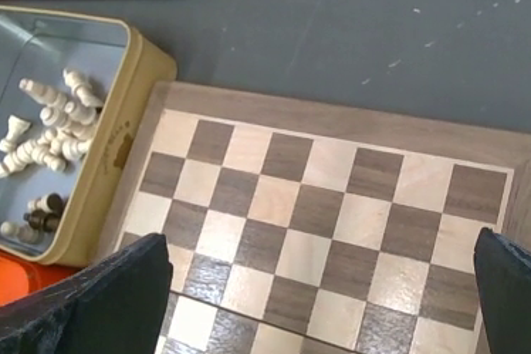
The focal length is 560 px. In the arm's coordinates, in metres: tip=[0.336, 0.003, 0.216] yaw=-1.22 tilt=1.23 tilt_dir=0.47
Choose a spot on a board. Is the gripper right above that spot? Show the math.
Board: at (338, 236)
Where the gripper would land: (430, 305)
Error right in the image ≈ -0.053 m
Error up in the image ≈ 0.043 m
Image right, in the arm's axes = (cos(yaw), sin(yaw)) = (cos(-1.22), sin(-1.22)) = (0.344, -0.939)
Image up, in the arm's axes = (-sin(yaw), cos(yaw)) = (0.939, 0.344)
Move = error right * image right + error up * image up = -0.053 * (0.344, -0.939) + 0.043 * (0.939, 0.344) = (0.022, 0.065) m
New position = tip + move = (0.336, 0.003) + (0.022, 0.065) = (0.358, 0.068) m
Distance to move = sqrt(0.022^2 + 0.065^2) = 0.069 m
Lined up (within 0.02 m)? 0.069 >= 0.02, so no
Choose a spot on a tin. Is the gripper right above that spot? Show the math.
Tin: at (112, 167)
Where the gripper would land: (430, 305)
Error right in the image ≈ -0.224 m
Error up in the image ≈ 0.104 m
Image right, in the arm's axes = (cos(yaw), sin(yaw)) = (cos(-1.22), sin(-1.22)) = (0.344, -0.939)
Image up, in the arm's axes = (-sin(yaw), cos(yaw)) = (0.939, 0.344)
Move = error right * image right + error up * image up = -0.224 * (0.344, -0.939) + 0.104 * (0.939, 0.344) = (0.021, 0.246) m
New position = tip + move = (0.336, 0.003) + (0.021, 0.246) = (0.357, 0.249) m
Distance to move = sqrt(0.021^2 + 0.246^2) = 0.247 m
Lined up (within 0.02 m)? 0.247 >= 0.02, so no
